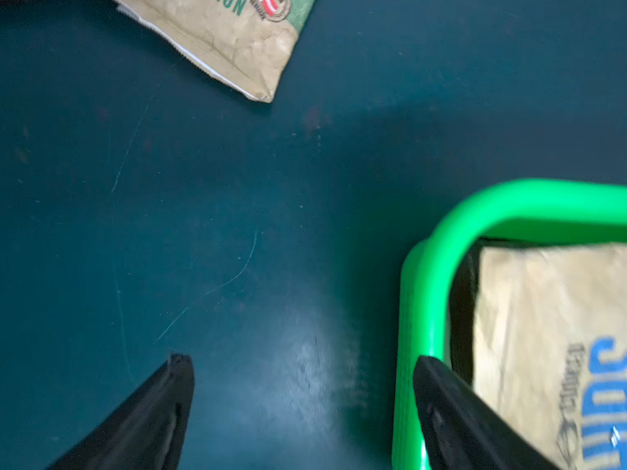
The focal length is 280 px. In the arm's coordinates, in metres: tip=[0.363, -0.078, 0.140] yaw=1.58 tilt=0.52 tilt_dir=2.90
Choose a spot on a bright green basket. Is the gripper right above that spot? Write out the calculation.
Bright green basket: at (536, 211)
Where the gripper would land: (283, 289)
Error right in the image ~ 0.131 m
Error up in the image ~ 0.054 m
Image right, in the arm's axes = (cos(yaw), sin(yaw)) = (cos(1.58), sin(1.58)) = (-0.009, 1.000)
Image up, in the arm's axes = (-sin(yaw), cos(yaw)) = (-1.000, -0.009)
Move = error right * image right + error up * image up = 0.131 * (-0.009, 1.000) + 0.054 * (-1.000, -0.009) = (-0.055, 0.131) m
New position = tip + move = (0.363, -0.078) + (-0.055, 0.131) = (0.308, 0.053) m
Distance to move = sqrt((-0.055)**2 + 0.131**2) = 0.142 m
Lined up (within 0.02 m)? 0.142 >= 0.02, so no
